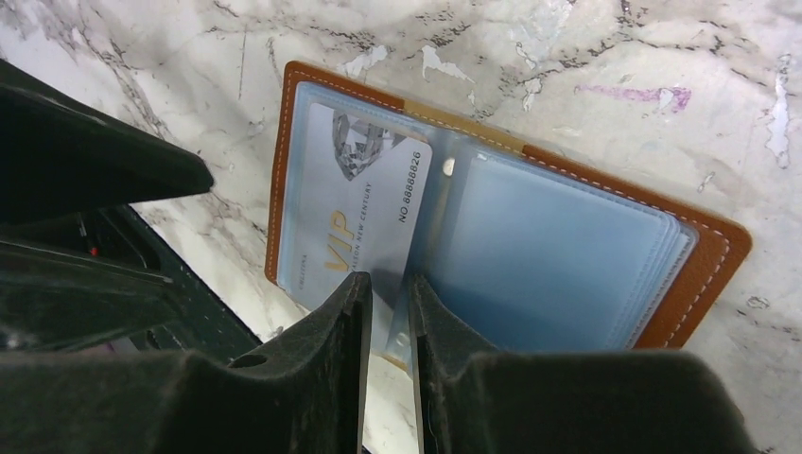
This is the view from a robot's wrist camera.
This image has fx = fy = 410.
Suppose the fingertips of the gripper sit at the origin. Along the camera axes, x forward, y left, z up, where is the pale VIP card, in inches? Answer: (-0.3, 0.3, 1.6)
